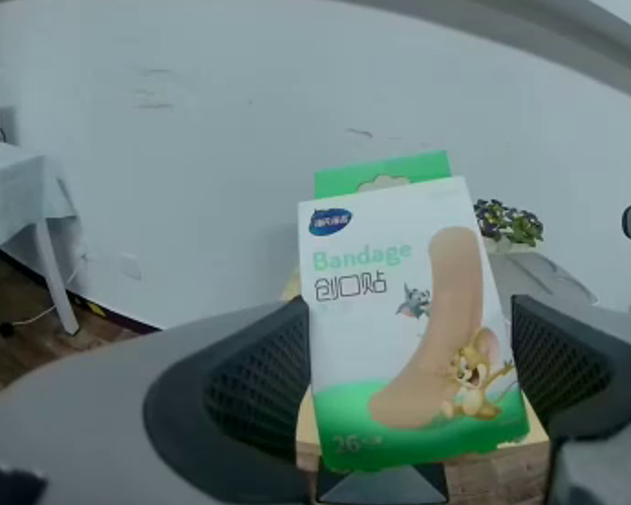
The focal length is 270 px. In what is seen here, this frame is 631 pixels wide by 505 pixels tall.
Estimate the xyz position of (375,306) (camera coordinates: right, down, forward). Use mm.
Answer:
(18, 18, 89)

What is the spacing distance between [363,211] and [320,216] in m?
0.016

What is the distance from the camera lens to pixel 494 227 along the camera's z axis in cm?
56.4

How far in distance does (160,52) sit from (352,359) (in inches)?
36.66

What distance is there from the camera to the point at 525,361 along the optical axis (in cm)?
7.2

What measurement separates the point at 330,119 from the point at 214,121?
0.325m

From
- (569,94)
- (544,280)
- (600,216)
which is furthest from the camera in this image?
(600,216)

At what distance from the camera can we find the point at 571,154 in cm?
59.1

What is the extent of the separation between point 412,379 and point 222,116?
0.801 meters

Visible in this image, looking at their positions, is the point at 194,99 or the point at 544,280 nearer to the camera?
the point at 544,280

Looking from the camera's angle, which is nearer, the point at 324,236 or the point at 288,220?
the point at 324,236

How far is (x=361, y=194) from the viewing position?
98 millimetres

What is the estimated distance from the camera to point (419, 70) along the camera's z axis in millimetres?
565

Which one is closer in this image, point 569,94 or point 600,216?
point 569,94

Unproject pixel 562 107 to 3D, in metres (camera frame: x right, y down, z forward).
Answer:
(0.731, -0.405, 0.524)

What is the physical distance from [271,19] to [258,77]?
159 millimetres

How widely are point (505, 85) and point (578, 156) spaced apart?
384 mm

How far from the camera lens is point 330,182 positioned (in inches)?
4.25

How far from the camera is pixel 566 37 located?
0.411 m

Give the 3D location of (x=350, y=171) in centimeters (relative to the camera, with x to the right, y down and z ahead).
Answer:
(1.3, -3.2, 10.7)

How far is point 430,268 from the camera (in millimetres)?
86

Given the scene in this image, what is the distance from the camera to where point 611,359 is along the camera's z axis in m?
0.037

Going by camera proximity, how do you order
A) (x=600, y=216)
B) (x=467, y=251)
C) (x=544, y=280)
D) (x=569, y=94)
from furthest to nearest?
1. (x=600, y=216)
2. (x=569, y=94)
3. (x=544, y=280)
4. (x=467, y=251)
